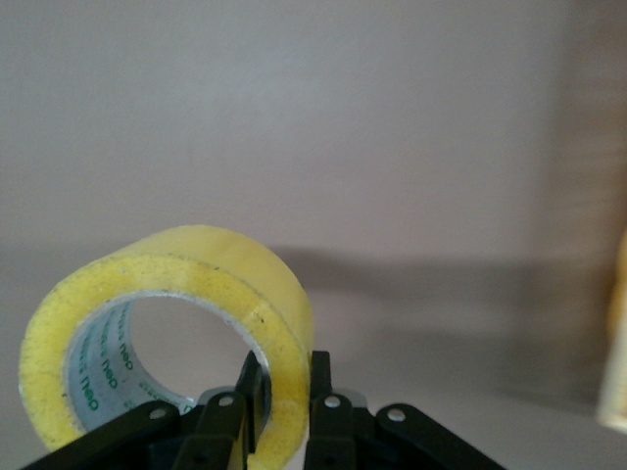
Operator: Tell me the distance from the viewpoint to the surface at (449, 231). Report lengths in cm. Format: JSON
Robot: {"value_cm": 27.8}
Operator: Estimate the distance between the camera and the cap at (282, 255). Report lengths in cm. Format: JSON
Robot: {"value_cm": null}
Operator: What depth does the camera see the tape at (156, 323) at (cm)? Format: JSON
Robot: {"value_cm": 32.1}
